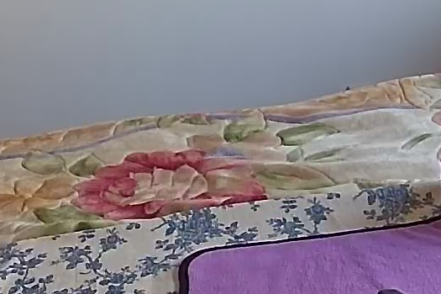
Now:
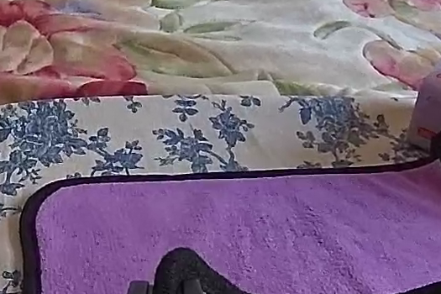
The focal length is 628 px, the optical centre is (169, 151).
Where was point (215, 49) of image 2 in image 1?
[323, 168]
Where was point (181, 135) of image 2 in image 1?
[285, 221]
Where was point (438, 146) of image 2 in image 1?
out of view
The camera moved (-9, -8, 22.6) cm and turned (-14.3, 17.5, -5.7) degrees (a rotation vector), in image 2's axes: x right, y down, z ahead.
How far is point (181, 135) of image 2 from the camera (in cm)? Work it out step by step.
In image 1: (285, 221)
Lens distortion: small
With the camera's turn undone = (285, 221) rotated by (14.3, -17.5, 5.7) degrees = (91, 64)
Disparity in x = 91 - 181 = -90 px
Pixels from centre = 91 - 169 = -78 px
Depth = (focal length * move right - pixels from centre * move ahead) / disparity = (628 * (-9) - (-78) * 22.6) / (-90) = (-5652 - (-1762.8)) / (-90) = -3889.2 / (-90) = 43.2 cm
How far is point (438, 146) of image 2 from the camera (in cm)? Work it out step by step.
In image 1: out of view, so can't triangulate
Estimated depth ≈ 42.1 cm
